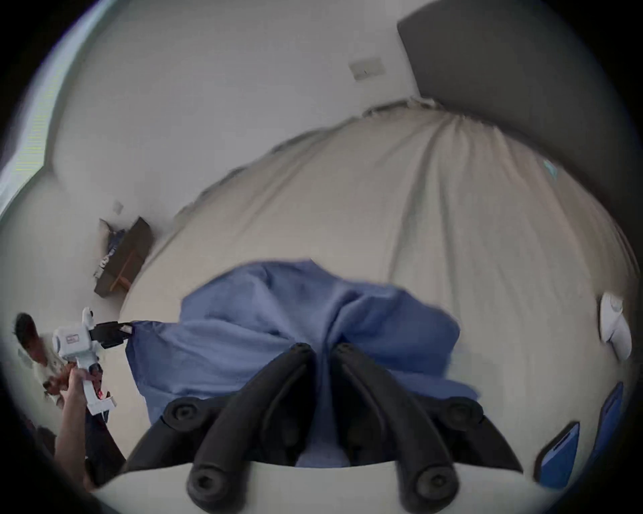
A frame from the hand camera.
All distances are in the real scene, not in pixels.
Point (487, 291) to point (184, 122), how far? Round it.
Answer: 145 cm.
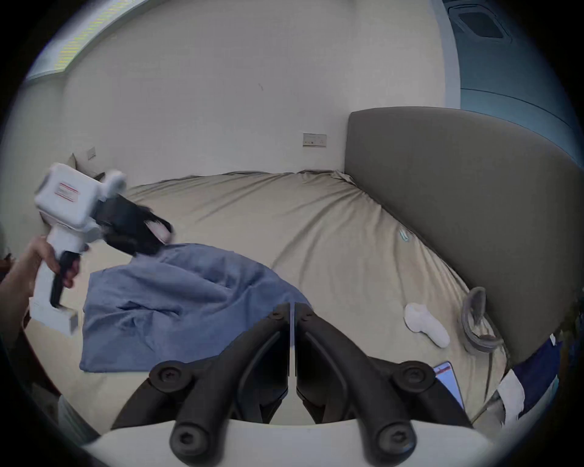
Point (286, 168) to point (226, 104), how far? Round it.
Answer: 67 cm.
